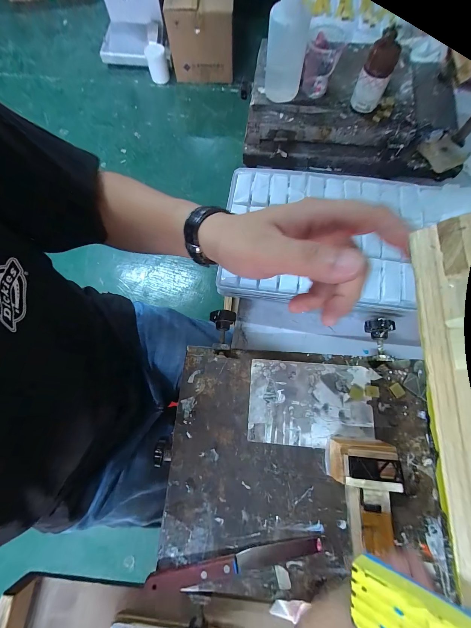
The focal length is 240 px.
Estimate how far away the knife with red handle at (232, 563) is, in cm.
24.9
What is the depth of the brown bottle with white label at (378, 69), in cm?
39.0
